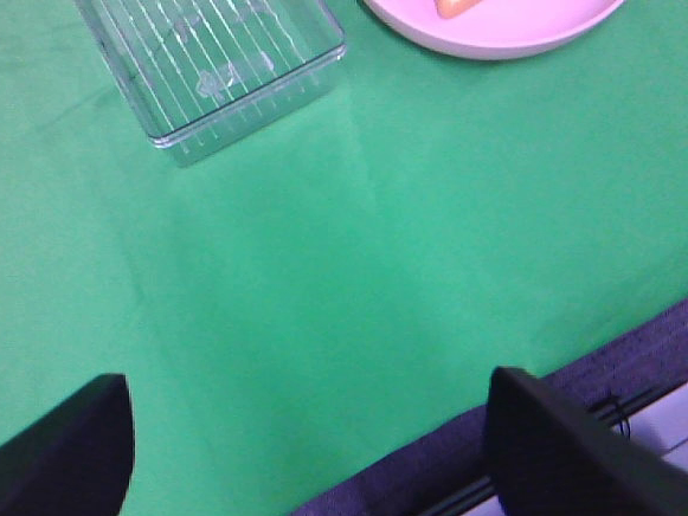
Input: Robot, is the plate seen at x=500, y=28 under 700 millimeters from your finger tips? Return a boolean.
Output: True
